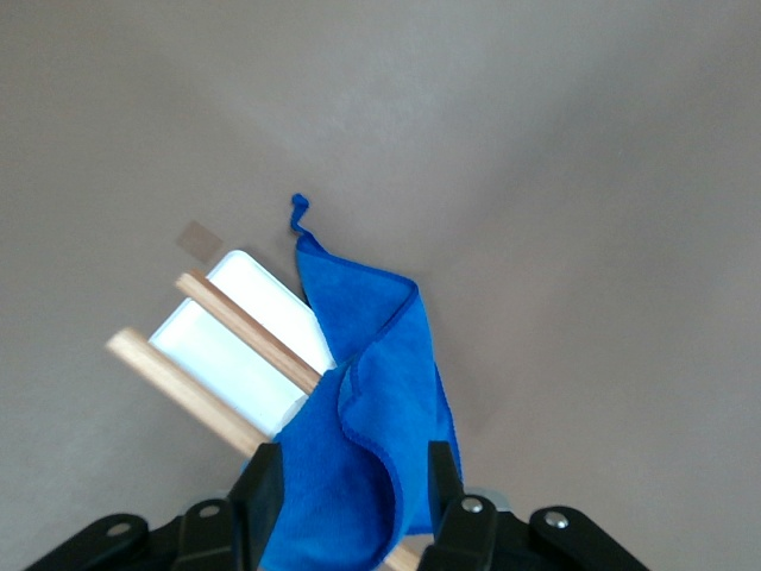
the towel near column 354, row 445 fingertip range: 9.9 centimeters.
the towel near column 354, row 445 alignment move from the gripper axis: Left by 0.6 centimeters, down by 3.4 centimeters.
